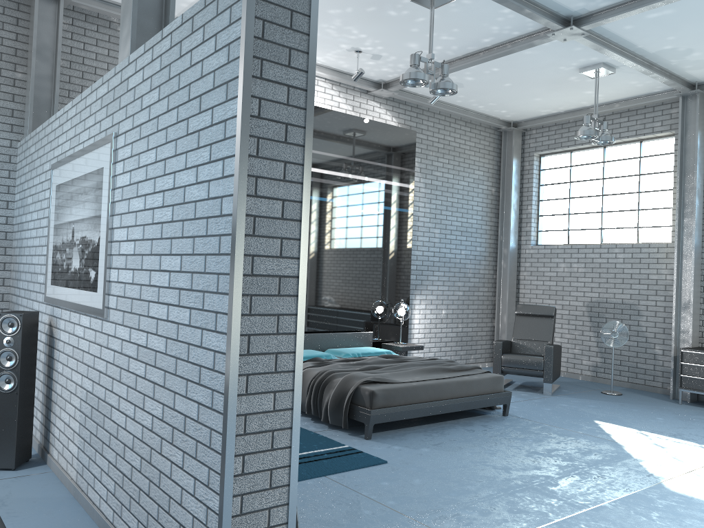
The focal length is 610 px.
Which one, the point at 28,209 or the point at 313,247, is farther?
the point at 313,247

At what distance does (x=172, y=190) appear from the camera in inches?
105

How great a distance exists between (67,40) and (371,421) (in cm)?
468

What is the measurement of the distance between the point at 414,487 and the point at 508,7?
13.8 ft

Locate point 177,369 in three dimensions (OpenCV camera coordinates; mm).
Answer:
(-727, 439, 2534)

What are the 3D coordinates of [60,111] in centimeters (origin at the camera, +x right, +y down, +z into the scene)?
(-210, -110, 441)

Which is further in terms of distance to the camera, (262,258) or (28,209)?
(28,209)

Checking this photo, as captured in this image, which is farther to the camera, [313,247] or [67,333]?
[313,247]

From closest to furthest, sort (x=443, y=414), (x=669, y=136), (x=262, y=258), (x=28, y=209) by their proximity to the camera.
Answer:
(x=262, y=258)
(x=28, y=209)
(x=443, y=414)
(x=669, y=136)

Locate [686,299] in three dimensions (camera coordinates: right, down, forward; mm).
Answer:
(4229, 448, 7710)

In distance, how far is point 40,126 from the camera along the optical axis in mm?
4933

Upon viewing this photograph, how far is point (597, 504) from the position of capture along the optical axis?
12.7 ft

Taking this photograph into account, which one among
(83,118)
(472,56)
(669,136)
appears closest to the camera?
(83,118)

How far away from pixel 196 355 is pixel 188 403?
0.69 feet

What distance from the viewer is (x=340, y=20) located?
6.26 m

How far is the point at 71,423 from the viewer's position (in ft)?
12.4

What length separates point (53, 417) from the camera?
4148mm

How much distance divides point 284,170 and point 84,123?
2200mm

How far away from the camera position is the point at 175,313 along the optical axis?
2.57 meters

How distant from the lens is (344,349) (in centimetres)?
741

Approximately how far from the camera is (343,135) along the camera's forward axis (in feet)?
26.0

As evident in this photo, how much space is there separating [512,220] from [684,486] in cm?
597

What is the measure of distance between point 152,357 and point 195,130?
1.04 metres
